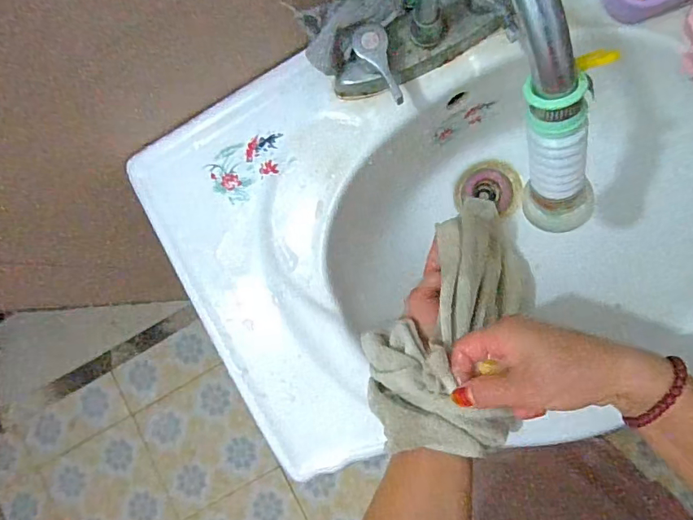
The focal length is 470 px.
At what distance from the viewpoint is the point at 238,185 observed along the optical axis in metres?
0.438

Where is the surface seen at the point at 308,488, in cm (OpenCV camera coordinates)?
(-8.8, 55.6, 119.9)

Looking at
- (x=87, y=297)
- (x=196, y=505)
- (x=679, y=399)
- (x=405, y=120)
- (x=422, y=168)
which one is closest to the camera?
(x=679, y=399)

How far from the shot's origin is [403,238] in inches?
20.50

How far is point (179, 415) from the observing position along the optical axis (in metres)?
1.261

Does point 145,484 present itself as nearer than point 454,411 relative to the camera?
No

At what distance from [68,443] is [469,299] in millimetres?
1261

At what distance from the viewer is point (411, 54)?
0.387 metres

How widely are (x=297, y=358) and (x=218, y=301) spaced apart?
8.8 centimetres

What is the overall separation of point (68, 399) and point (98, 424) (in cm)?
9.9

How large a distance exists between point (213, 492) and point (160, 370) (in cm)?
33.3

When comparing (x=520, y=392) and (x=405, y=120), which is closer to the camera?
(x=520, y=392)

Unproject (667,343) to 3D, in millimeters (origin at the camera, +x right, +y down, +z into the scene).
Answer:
(277, 72, 391)

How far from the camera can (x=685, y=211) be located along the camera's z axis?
41.7cm

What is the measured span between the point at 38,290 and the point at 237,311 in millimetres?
1123

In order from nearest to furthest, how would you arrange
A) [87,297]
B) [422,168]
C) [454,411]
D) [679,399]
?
1. [679,399]
2. [454,411]
3. [422,168]
4. [87,297]

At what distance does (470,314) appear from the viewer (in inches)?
15.30

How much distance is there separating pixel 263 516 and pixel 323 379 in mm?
937

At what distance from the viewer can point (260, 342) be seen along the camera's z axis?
1.426 feet

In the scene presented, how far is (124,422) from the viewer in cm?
126.1

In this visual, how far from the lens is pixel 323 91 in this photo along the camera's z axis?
1.368 ft

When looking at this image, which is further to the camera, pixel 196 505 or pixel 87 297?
pixel 87 297

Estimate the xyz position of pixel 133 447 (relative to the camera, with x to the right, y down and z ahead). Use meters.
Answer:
(-0.525, 0.466, 1.259)
